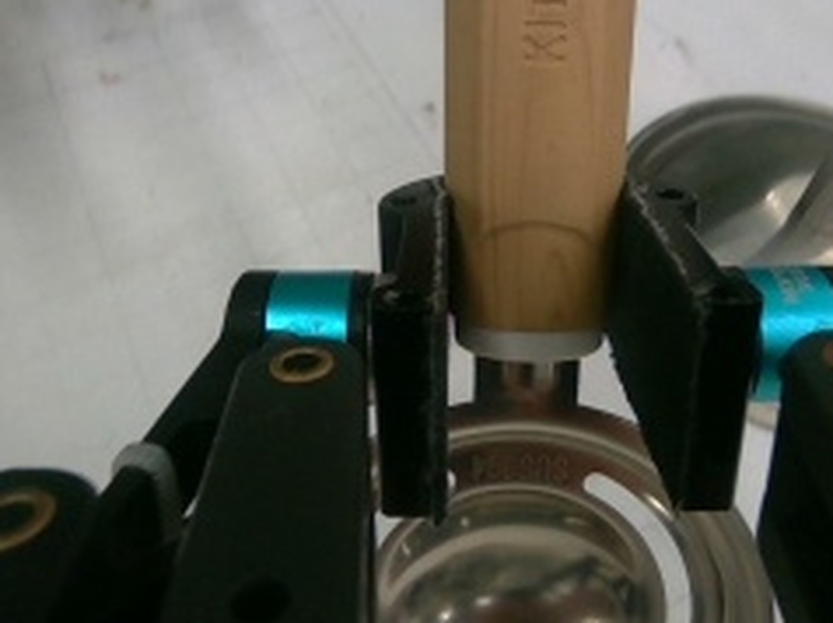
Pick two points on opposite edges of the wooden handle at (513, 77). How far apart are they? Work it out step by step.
Physical span ≈ 2.2 cm
Edges: (446, 77), (628, 77)
Apparent span = 628 - 446 = 182 px
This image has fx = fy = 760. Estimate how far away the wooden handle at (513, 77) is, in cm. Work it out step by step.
Distance = focal length * physical span / apparent span = 760 * 2.2 / 182 = 9.2 cm
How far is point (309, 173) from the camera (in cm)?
29.4
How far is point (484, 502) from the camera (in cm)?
9.4
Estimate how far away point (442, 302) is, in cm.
7.9
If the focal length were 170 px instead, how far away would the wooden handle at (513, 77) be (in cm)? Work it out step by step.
Distance = focal length * physical span / apparent span = 170 * 2.2 / 182 = 2.1 cm
